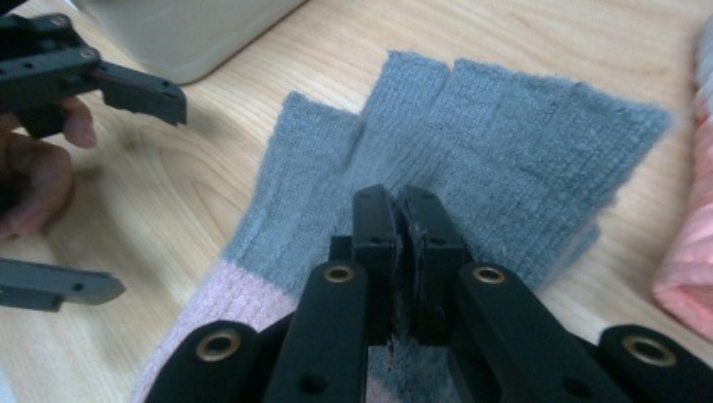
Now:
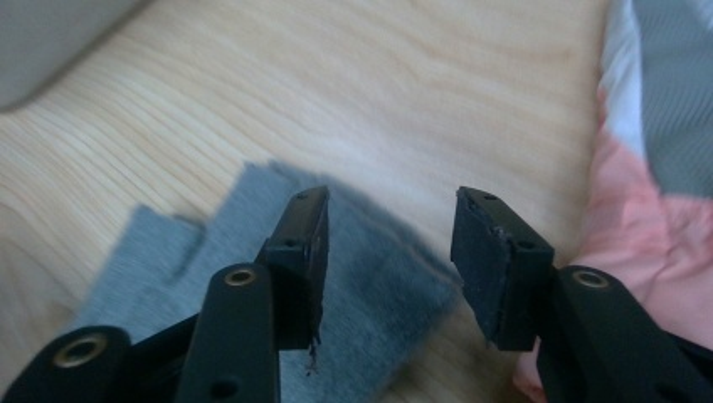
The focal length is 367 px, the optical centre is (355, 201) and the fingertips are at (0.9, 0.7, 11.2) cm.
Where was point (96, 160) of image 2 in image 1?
[265, 125]
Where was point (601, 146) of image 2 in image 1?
[702, 139]
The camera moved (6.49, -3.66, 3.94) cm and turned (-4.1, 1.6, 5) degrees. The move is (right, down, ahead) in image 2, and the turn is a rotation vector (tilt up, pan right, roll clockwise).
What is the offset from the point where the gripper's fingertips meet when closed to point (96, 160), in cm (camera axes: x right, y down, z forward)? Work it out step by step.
In image 1: (265, 125)
Lens distortion: small
With the camera's turn undone = (265, 125) rotated by (4.1, -1.6, -5) degrees = (245, 105)
Shift in x = 245 - 96 = 149 px
Pixels from centre = 245 - 355 = -110 px
Depth = (focal length · move right - pixels from centre · move ahead) / shift = (367 · 6.49 - (-110) · 3.94) / 149 = (2381.83 - (-433.4)) / 149 = 2815.23 / 149 = 18.9 cm
Right of the camera ≈ -13.5 cm
Down from the camera ≈ -2.1 cm
From the fingertips = (right, down, depth) - fingertips = (-13.5, -2.1, 18.9) - (0.9, 0.7, 11.2) = (-14.4, -2.8, 7.7) cm
Between the fingers? no
